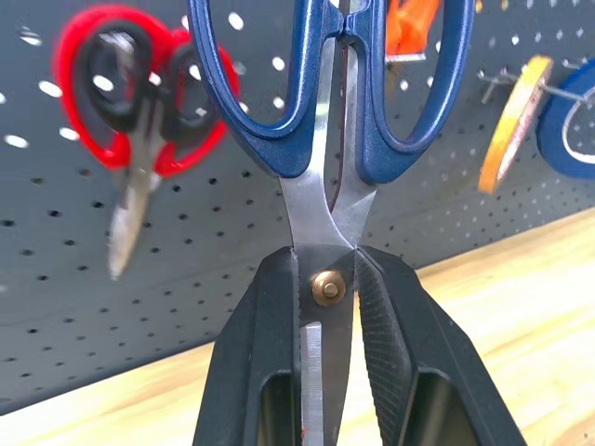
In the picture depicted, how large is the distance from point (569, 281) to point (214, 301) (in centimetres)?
38.9

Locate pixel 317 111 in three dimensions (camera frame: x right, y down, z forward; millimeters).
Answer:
(5, -29, 94)

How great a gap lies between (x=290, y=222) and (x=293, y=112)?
28mm

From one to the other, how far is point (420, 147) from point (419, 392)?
0.064 meters

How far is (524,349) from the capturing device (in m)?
0.346

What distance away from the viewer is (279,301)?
7.3 cm

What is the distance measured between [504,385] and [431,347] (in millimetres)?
328

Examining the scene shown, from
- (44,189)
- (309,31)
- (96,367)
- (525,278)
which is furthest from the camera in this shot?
(525,278)

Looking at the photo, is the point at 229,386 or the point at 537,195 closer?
the point at 229,386

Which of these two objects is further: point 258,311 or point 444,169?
point 444,169

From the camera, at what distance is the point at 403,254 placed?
39.5 centimetres

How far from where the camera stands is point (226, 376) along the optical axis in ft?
0.199

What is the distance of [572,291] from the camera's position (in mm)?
398

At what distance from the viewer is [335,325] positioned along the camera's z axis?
0.104 meters

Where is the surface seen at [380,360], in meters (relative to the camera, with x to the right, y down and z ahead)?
(0.017, 0.028, 0.074)

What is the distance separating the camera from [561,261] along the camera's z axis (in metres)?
0.427

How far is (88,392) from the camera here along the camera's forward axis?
318mm

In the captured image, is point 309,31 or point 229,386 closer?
point 229,386

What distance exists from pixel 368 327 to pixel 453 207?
314mm

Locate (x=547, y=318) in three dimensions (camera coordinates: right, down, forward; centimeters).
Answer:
(25.7, 9.6, 37.2)

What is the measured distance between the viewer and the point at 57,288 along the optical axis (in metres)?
0.252

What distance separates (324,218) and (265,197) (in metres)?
0.170

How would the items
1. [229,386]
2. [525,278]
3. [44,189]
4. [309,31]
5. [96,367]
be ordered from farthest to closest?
[525,278] → [96,367] → [44,189] → [309,31] → [229,386]
